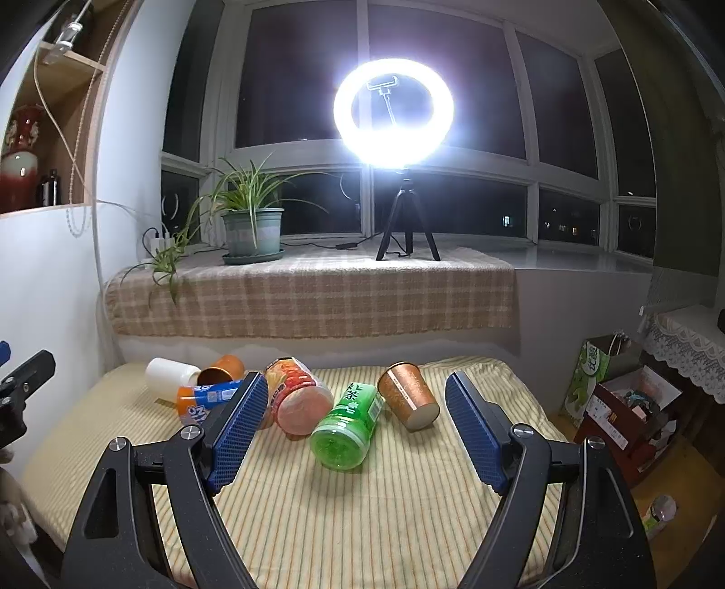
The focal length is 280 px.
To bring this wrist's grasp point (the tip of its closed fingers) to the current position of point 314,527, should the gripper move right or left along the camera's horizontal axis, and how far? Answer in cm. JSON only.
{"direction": "left", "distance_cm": 4.3}

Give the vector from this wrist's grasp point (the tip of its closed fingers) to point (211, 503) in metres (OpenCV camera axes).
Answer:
(-0.036, 0.013, -0.082)

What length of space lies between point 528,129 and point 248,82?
145.1 centimetres

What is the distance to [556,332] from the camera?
0.551 metres

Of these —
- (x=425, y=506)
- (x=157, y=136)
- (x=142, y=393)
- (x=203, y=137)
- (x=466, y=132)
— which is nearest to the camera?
(x=425, y=506)

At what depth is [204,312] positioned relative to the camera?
489 mm

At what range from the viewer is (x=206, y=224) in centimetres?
108.8

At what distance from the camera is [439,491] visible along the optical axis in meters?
0.243

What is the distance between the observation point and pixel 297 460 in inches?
11.67

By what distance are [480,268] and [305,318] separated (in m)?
0.340

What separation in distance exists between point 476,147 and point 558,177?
53.4cm

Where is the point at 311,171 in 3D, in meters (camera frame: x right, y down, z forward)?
(-0.198, -0.569, 1.121)

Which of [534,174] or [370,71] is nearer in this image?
[370,71]

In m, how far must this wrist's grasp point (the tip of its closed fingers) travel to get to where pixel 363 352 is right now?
0.406

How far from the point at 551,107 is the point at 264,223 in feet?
5.595

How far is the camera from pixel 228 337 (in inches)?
20.07

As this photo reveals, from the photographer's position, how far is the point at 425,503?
23.0 cm

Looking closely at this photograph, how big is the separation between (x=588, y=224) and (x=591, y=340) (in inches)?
48.06

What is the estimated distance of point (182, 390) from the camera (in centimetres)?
32.0

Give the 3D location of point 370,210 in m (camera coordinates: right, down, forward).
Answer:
(0.060, -0.396, 1.169)

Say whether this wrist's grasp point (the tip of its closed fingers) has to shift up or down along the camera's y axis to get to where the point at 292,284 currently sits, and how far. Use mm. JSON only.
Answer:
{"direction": "up", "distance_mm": 65}

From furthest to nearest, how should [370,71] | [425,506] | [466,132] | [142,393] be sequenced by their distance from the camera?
[466,132], [370,71], [142,393], [425,506]

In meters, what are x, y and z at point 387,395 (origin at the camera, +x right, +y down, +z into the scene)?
(0.042, 0.132, 0.376)

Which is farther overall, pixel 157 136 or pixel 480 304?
pixel 157 136

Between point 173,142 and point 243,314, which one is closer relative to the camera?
point 243,314

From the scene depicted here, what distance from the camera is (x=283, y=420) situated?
0.321 m

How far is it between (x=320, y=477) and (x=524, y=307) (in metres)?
0.514
